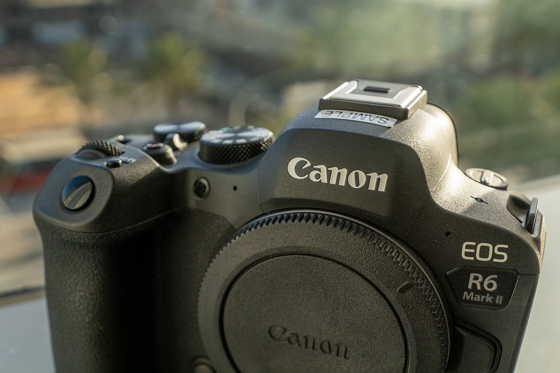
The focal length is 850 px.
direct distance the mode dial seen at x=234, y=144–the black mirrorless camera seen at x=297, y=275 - 1.7 inches
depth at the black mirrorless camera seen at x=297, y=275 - 8.8 inches
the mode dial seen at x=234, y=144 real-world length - 0.8 inches
